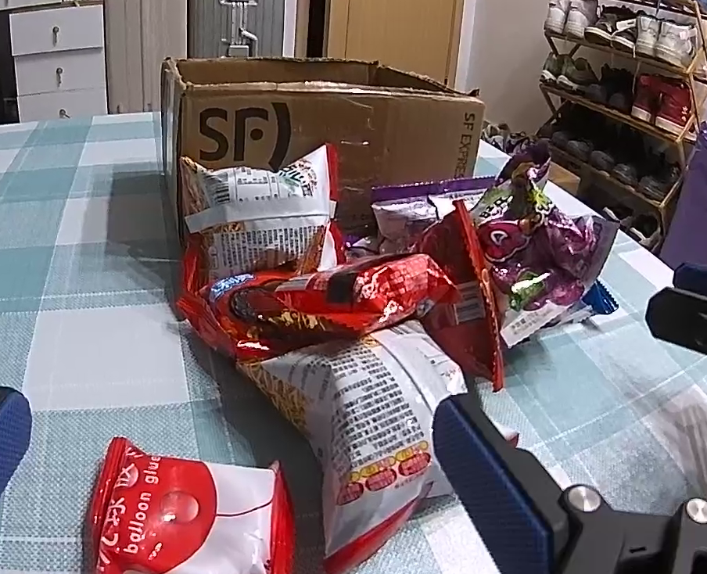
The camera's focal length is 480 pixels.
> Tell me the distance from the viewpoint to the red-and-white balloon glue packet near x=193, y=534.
Approximately 123 mm.
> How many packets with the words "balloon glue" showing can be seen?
There is one packet with those words showing.
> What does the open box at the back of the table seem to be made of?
It seems to be made of brown cardboard.
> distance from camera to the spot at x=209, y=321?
Approximately 211 mm.
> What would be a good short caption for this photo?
Snack packets piled on a checked tablecloth
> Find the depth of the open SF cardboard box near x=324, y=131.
Approximately 273 mm.
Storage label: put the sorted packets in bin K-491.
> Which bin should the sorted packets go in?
Bin K-491
